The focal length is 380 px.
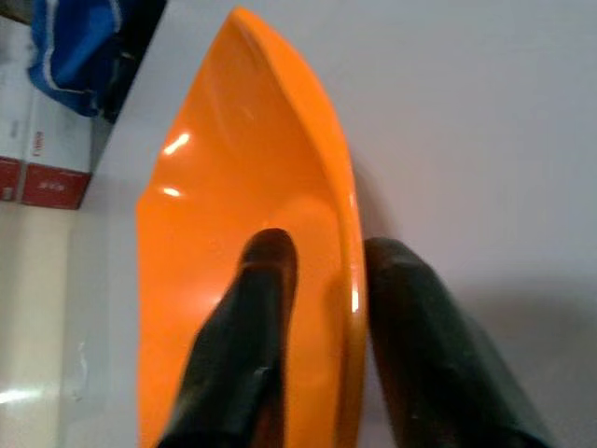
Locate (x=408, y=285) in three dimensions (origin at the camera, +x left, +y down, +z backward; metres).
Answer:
(-0.020, 0.012, -0.071)

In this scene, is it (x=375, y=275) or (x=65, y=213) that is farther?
(x=65, y=213)

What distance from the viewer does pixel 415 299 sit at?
0.068 metres

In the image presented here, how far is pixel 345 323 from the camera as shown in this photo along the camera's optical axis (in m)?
0.073

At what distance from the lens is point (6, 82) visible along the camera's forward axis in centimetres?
69.3

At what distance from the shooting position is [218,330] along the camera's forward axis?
2.55 inches

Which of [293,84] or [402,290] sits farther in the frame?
[293,84]

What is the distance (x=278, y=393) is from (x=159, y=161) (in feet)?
0.671

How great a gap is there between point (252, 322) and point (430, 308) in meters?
0.031

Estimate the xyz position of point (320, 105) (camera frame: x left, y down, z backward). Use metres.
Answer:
(-0.006, -0.029, -0.097)

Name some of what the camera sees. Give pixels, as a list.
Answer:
- bowl (215, 234)

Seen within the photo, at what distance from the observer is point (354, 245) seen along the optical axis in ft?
0.257

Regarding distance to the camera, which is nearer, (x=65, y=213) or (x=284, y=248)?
(x=284, y=248)

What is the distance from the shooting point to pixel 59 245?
0.792 meters

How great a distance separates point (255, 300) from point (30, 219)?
89.5cm

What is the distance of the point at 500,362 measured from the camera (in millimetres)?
61

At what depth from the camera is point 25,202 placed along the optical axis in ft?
2.519

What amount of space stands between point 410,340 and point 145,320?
0.203 meters
